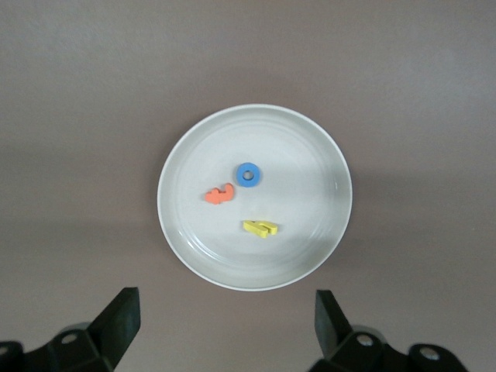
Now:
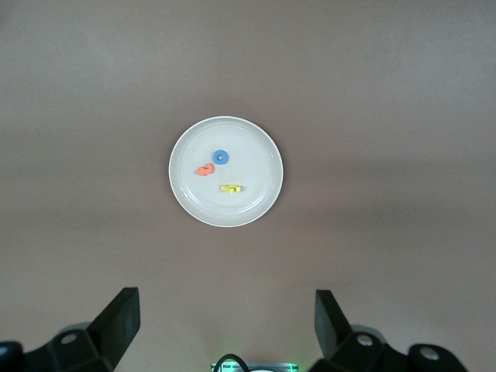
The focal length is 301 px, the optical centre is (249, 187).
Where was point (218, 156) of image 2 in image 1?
[245, 174]
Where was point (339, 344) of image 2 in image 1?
on the gripper
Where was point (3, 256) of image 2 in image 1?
out of view
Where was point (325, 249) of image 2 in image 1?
[392, 324]
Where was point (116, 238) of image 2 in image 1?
[57, 298]
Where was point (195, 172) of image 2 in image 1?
[202, 197]
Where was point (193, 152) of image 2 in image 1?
[202, 163]
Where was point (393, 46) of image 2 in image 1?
out of view
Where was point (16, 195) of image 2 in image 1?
out of view
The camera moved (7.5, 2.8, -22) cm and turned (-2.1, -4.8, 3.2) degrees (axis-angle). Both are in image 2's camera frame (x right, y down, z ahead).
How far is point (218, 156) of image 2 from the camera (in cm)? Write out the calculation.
Match in image 1: (245, 174)
Lens distortion: small
Corrected for the turn = (245, 174) rotated by (2.1, 4.8, -3.2) degrees = (269, 162)
Shift in x = 269 − 218 = 51 px
Pixels from centre = 269 − 249 = 20 px
Depth = (focal length × move right − pixels from centre × move ahead) ÷ shift = (301 × 7.5 − 20 × (-22)) ÷ 51 = (2257.5 − (-440)) ÷ 51 = 2697.5 ÷ 51 = 52.9 cm
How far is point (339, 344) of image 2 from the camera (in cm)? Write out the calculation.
Match in image 1: it moves with the camera, so can't triangulate
Depth by eye ≈ 11.2 cm
